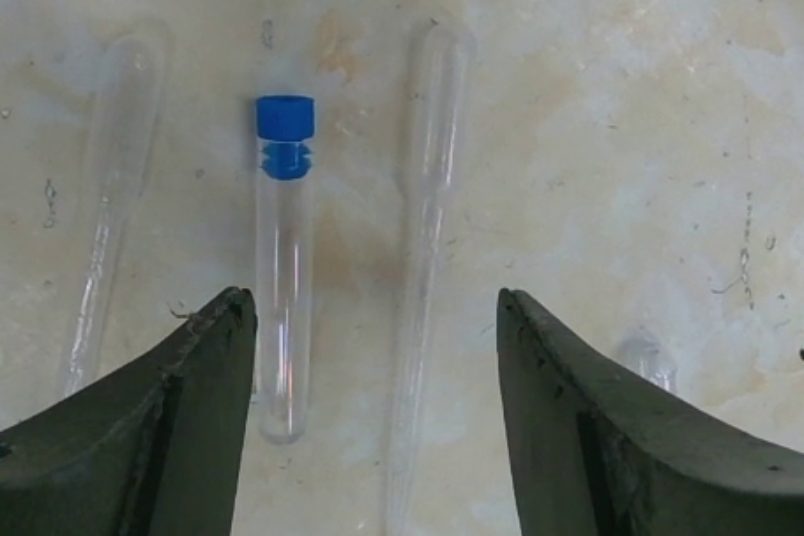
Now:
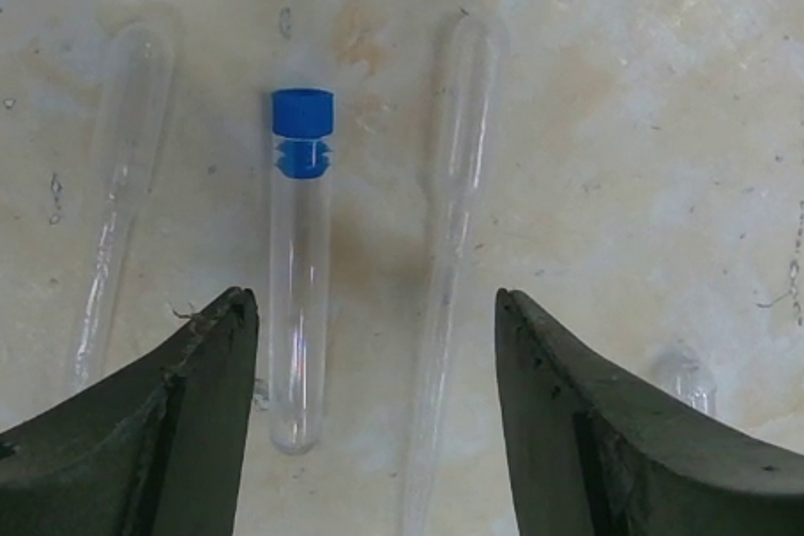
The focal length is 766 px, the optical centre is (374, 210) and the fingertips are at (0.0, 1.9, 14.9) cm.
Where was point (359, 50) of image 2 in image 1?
[337, 58]
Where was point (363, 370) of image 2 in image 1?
[345, 361]
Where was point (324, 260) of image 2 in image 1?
[307, 258]
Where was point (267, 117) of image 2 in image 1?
[252, 122]
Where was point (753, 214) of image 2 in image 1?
[705, 206]
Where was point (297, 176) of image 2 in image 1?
[281, 177]
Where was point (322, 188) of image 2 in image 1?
[304, 188]
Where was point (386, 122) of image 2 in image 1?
[363, 126]
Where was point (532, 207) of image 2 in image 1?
[501, 204]
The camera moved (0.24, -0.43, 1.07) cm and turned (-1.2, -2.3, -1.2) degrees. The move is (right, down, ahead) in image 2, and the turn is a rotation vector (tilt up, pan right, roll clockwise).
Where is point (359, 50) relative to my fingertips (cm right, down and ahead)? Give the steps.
Match in image 1: (337, 58)
Lens distortion: small
Without the rotation = (337, 58) rotated by (1.2, 2.3, 1.2) degrees = (371, 41)
Shift in x = 371 − 359 = 12 px
Pixels from centre = 371 − 374 = -3 px
Depth = (focal length × move right − pixels from centre × move ahead) ÷ shift = (766 × 0.24 − (-3) × 1.07) ÷ 12 = (183.84 − (-3.21)) ÷ 12 = 187.05 ÷ 12 = 15.6 cm
Right of the camera = (x − centre x) × depth ÷ focal length = (359 − 374) × 15.6 ÷ 766 = -0.3 cm
Down from the camera = (y − centre y) × depth ÷ focal length = (50 − 210) × 15.6 ÷ 766 = -3.3 cm
Offset = (right, down, depth) − fingertips = (-0.3, -3.3, 15.6) − (0.0, 1.9, 14.9) = (-0.3, -5.2, 0.7) cm
Between the fingers? no
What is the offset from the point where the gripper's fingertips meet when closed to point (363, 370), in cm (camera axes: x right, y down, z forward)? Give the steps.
Match in image 1: (345, 361)
Lens distortion: small
Without the rotation = (345, 361) rotated by (1.2, 2.3, 1.2) degrees = (373, 344)
Shift in y = 344 − 370 = -26 px
Pixels from centre = 344 − 210 = 134 px
Depth = (focal length × move down − pixels from centre × move ahead) ÷ shift = (766 × (-0.43) − 134 × 1.07) ÷ (-26) = (-329.38 − 143.38) ÷ (-26) = -472.76 ÷ (-26) = 18.2 cm
Right of the camera = (x − centre x) × depth ÷ focal length = (363 − 374) × 18.2 ÷ 766 = -0.3 cm
Down from the camera = (y − centre y) × depth ÷ focal length = (370 − 210) × 18.2 ÷ 766 = 3.8 cm
Offset = (right, down, depth) − fingertips = (-0.3, 3.8, 18.2) − (0.0, 1.9, 14.9) = (-0.3, 1.9, 3.3) cm
Between the fingers? no
